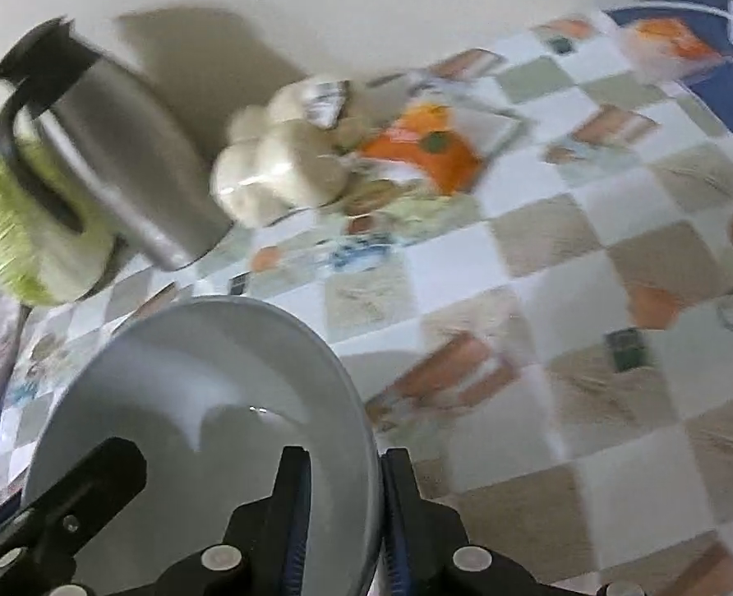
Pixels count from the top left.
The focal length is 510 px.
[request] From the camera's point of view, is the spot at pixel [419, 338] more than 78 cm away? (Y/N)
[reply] N
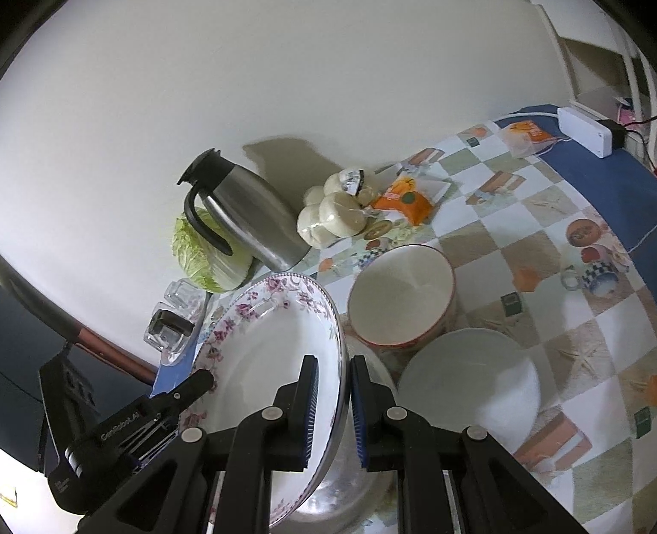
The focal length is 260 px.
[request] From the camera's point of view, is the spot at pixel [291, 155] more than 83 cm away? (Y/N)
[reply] N
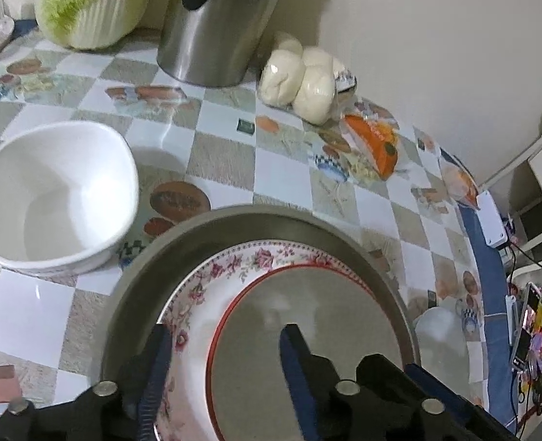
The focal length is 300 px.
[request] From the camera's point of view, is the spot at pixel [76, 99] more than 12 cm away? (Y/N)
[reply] Y
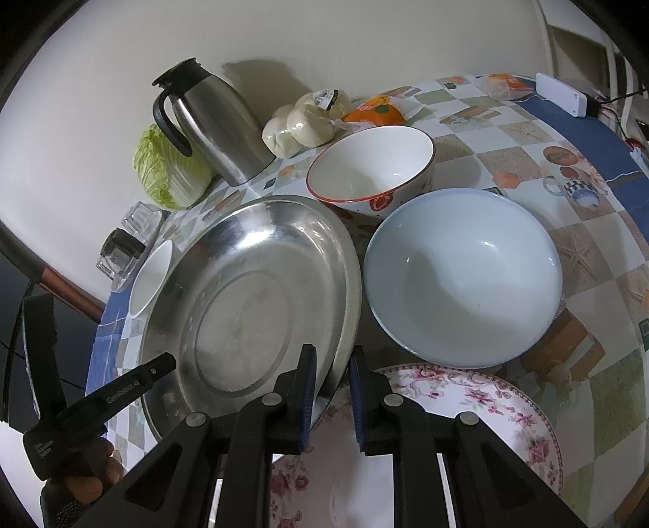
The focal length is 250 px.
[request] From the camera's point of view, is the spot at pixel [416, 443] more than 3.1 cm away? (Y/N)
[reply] Y
